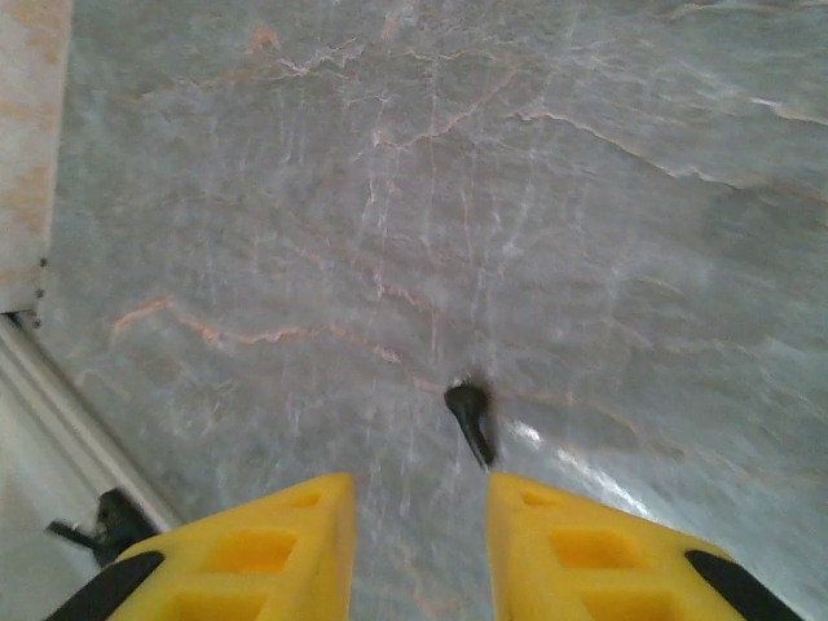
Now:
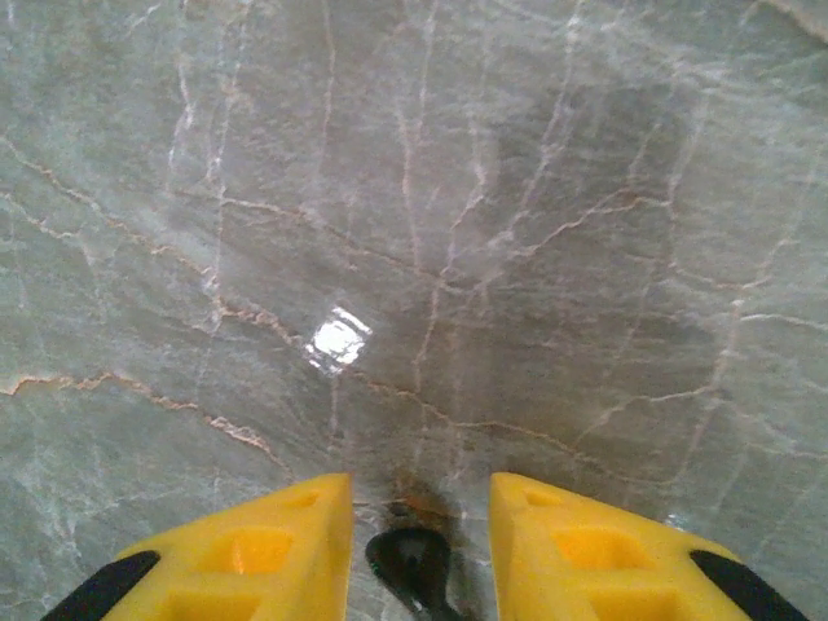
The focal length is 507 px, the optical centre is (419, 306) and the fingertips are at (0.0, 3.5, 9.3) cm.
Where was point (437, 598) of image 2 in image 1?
[476, 422]
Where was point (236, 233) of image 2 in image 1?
[390, 251]
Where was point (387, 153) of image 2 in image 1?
[457, 210]
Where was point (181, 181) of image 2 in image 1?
[367, 228]
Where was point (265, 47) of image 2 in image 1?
[406, 167]
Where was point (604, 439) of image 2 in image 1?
[562, 346]
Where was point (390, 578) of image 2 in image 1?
[455, 409]
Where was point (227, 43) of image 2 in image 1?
[390, 166]
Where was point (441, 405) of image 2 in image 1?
[484, 332]
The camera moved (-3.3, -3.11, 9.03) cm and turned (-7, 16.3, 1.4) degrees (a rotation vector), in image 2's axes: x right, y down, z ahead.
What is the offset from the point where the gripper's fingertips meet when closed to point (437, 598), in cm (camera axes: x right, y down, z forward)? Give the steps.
In image 1: (476, 422)
Lens distortion: small
With the camera's turn undone = (476, 422) rotated by (7, -16.3, -1.4) degrees = (333, 359)
Parallax in y = 359 - 598 = -239 px
Pixels from centre = 359 - 306 = 53 px
Depth = (focal length × move down - pixels from centre × move ahead) / parallax = (507 × (-3.11) - 53 × 9.03) / (-239) = (-1576.77 - 478.59) / (-239) = -2055.36 / (-239) = 8.6 cm
Right of the camera = (x - centre x) × depth / focal length = (437 - 419) × 8.6 / 507 = 0.3 cm
Down from the camera = (y - centre y) × depth / focal length = (598 - 306) × 8.6 / 507 = 5.0 cm
Offset = (right, down, depth) - fingertips = (0.3, 5.0, 8.6) - (0.0, 3.5, 9.3) = (0.3, 1.5, -0.7) cm
Would the fingertips close on that exact spot? maybe
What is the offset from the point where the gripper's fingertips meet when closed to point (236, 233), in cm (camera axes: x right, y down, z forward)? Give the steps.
In image 1: (390, 251)
Lens distortion: small
With the camera's turn undone = (390, 251) rotated by (7, -16.3, -1.4) degrees = (234, 184)
Parallax in y = 184 - 233 = -49 px
Pixels from centre = 184 - 306 = -122 px
Depth = (focal length × move down - pixels from centre × move ahead) / parallax = (507 × (-3.11) - (-122) × 9.03) / (-49) = (-1576.77 - (-1101.66)) / (-49) = -475.11 / (-49) = 9.7 cm
Right of the camera = (x - centre x) × depth / focal length = (236 - 419) × 9.7 / 507 = -3.5 cm
Down from the camera = (y - centre y) × depth / focal length = (233 - 306) × 9.7 / 507 = -1.4 cm
Offset = (right, down, depth) - fingertips = (-3.5, -1.4, 9.7) - (0.0, 3.5, 9.3) = (-3.5, -4.9, 0.4) cm
Would the fingertips close on that exact spot? no
